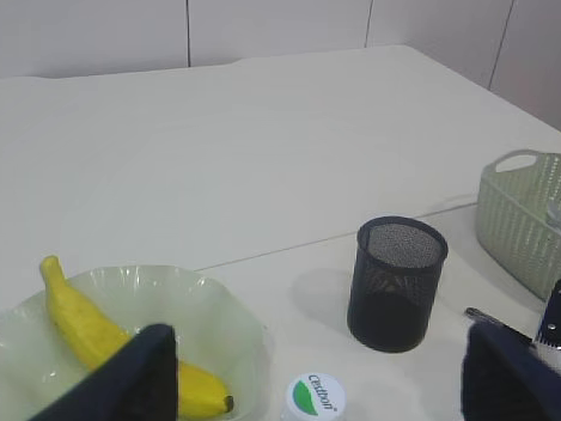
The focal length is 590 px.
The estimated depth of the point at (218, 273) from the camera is 64 centimeters.
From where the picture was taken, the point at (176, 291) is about 55 centimeters away.
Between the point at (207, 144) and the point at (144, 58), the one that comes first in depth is the point at (207, 144).
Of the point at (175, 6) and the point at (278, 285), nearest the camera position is the point at (278, 285).
